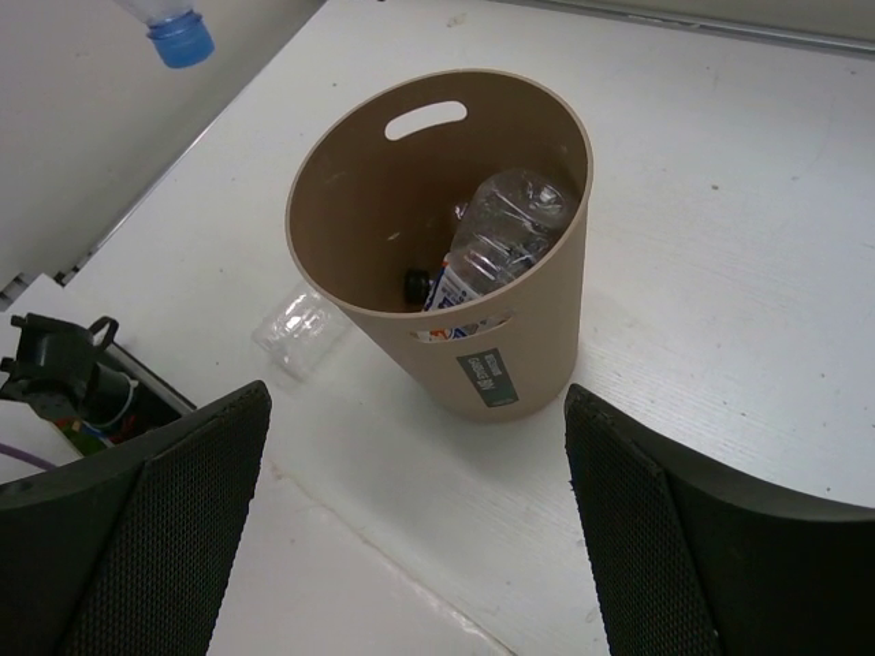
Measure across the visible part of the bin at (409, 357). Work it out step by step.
Physical size ≈ 18.7 cm
Edges: (285, 227), (584, 254)
Size in pixels = sqrt((584 - 285)^2 + (254 - 227)^2) = 300 px
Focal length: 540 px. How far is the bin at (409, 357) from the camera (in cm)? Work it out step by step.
Depth = focal length * physical size / size in pixels = 540 * 18.7 / 300 = 33.7 cm
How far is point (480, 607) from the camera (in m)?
0.436
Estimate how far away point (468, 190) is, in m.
0.438
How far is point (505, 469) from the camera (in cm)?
48.0
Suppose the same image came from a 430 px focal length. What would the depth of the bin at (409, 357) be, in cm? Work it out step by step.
Depth = focal length * physical size / size in pixels = 430 * 18.7 / 300 = 26.8 cm
